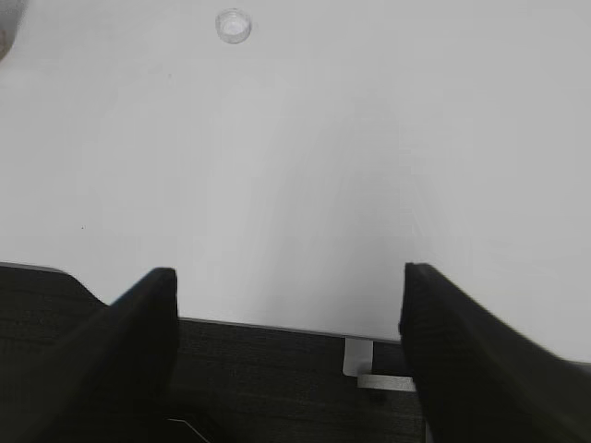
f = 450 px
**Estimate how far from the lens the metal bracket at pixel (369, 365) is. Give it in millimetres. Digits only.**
944

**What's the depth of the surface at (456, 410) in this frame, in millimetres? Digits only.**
89

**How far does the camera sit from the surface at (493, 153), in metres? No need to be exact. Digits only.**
0.37

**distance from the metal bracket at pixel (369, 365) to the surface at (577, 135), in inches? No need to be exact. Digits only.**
27

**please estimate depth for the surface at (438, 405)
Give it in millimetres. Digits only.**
99

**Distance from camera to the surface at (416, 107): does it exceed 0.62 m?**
nope

